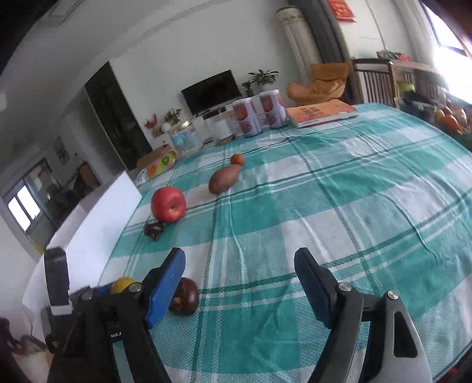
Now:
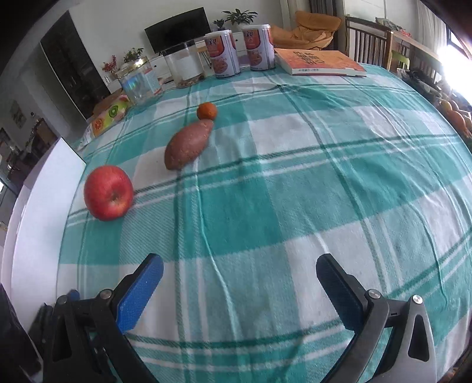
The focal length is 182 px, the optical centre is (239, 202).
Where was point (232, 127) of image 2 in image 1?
[254, 168]
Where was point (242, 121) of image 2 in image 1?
[261, 164]
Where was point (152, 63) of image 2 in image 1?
[191, 124]
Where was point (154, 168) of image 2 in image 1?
[200, 195]
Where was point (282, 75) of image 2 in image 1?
[292, 130]
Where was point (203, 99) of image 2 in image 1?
[235, 152]
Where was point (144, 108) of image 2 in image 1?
[191, 160]
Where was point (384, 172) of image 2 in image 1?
[358, 178]
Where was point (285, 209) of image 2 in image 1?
[282, 207]
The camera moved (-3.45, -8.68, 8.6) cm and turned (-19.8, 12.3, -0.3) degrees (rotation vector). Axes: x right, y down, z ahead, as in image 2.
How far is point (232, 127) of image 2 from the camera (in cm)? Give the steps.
Match in image 1: (254, 168)
Lens distortion: too large to triangulate
Depth ≈ 23.7 cm
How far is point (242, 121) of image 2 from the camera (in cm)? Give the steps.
Match in image 1: (261, 164)
Lens distortion: too large to triangulate
Depth ≈ 24.0 cm
